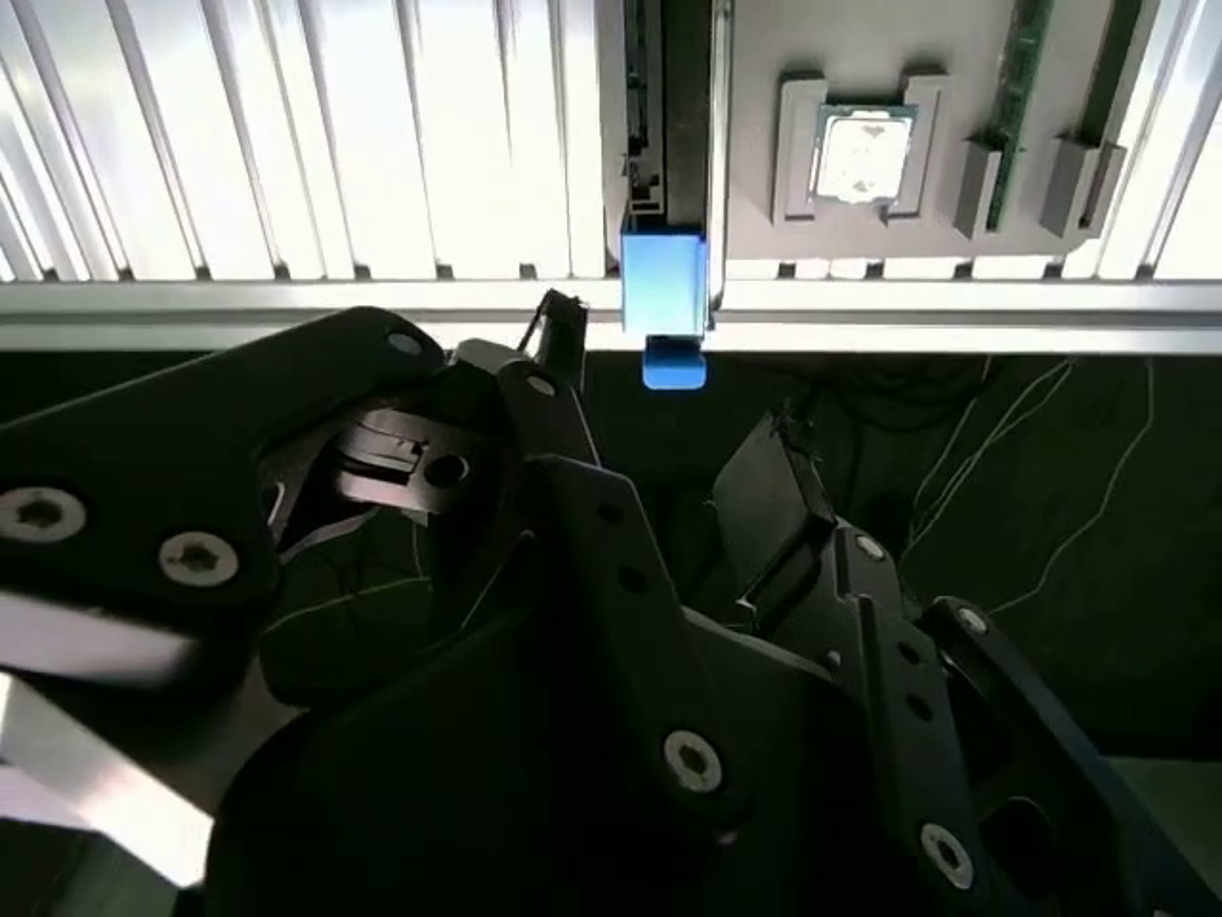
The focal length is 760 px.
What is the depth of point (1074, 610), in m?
1.546
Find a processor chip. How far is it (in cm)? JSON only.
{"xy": [863, 142], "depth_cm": 29.3}
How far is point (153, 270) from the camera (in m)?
0.361
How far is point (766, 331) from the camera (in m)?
0.360
